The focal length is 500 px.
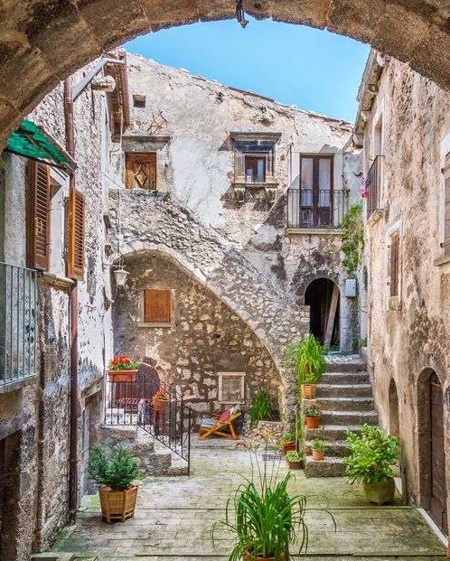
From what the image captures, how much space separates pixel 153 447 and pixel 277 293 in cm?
422

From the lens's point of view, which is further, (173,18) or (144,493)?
(144,493)

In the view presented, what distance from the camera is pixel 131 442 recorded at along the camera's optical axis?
854 cm

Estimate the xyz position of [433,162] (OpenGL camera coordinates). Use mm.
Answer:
(2470, 1383, -5980)

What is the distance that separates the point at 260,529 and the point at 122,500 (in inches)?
105

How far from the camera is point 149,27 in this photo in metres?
2.78

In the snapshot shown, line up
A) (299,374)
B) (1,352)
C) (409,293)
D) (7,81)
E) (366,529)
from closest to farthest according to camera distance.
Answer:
(7,81), (1,352), (366,529), (409,293), (299,374)

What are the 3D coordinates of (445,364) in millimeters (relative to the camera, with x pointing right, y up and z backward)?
(2372, -909, -5228)

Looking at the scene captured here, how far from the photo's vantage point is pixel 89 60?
9.24ft

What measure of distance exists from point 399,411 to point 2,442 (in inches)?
211

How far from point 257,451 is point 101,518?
4.13 metres

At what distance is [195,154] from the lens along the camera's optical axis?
50.8 ft

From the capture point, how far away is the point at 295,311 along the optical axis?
1065cm

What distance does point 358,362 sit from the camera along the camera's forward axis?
10.5 m

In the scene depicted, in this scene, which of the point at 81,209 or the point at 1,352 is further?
the point at 81,209

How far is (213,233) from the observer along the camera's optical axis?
11.2 metres

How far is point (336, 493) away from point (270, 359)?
18.0ft

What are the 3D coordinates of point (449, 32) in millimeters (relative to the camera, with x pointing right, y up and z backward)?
(1088, 1187, -2496)

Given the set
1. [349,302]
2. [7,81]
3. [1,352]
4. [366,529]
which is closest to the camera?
[7,81]

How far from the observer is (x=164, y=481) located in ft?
26.3

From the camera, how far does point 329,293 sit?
625 inches

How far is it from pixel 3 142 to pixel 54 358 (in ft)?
11.4

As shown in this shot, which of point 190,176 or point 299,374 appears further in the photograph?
point 190,176
